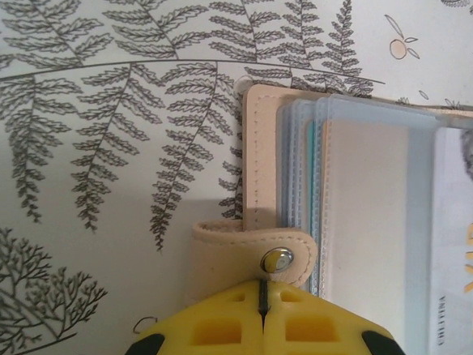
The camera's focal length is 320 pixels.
**what's the forward distance to the pale VIP card at (472, 226) from the fingertips along the gripper's axis**
Roughly 3.0 cm.

**Compute the lateral displacement of the pale VIP card at (472, 226) from the center of the fingertips.**
Something like 8.0 cm right.

